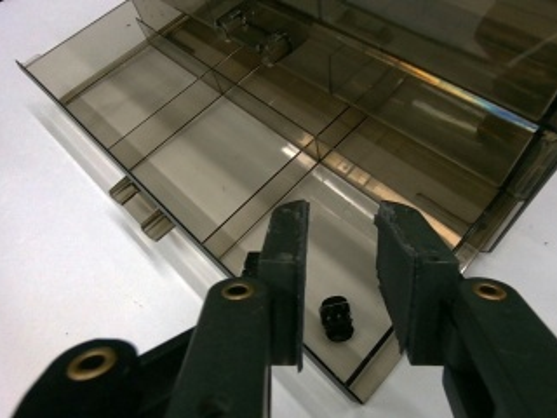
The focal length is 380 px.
Question: Hey, which is nearer the camera, the spot at pixel (124, 255) or the spot at pixel (192, 39)?
Answer: spot at pixel (124, 255)

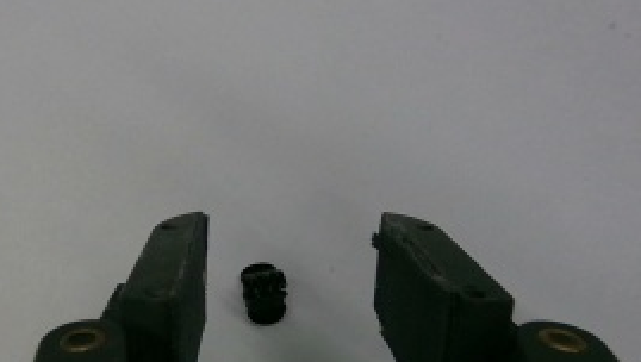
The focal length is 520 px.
Question: Hey, which is nearer the camera, the spot at pixel (539, 29) or the spot at pixel (17, 189)?
Answer: spot at pixel (17, 189)

